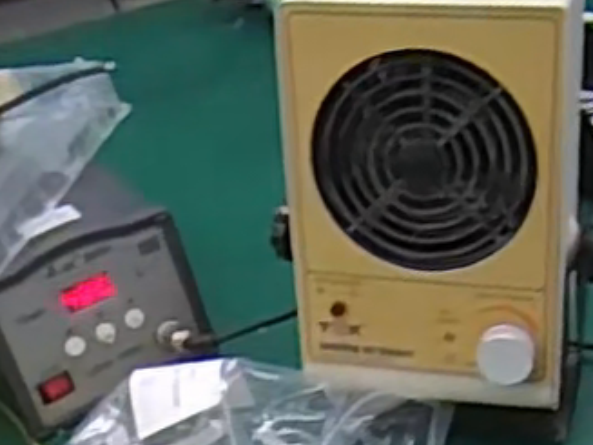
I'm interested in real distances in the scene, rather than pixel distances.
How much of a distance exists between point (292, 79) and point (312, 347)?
146mm

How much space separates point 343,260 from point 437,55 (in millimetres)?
117

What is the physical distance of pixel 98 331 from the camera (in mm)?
688

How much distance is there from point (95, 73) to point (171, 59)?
51.6cm

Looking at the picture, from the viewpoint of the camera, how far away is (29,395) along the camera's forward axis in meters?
0.675

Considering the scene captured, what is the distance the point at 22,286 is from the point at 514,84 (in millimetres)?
313

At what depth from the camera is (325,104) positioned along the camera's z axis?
55.7 cm

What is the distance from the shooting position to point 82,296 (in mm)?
697

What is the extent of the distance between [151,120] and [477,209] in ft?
2.553

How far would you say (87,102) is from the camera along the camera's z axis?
745 millimetres

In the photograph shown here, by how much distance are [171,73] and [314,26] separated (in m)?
0.740

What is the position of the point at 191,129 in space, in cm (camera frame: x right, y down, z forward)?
(-11.4, -10.1, 127.3)

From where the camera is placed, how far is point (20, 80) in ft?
2.622

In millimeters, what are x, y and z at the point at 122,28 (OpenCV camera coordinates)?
(-189, -211, 1280)

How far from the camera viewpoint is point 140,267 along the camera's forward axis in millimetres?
695

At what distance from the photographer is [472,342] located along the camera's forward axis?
575 mm

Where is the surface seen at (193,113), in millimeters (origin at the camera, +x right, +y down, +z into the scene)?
(-112, -118, 1269)

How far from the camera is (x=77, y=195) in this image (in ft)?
2.324
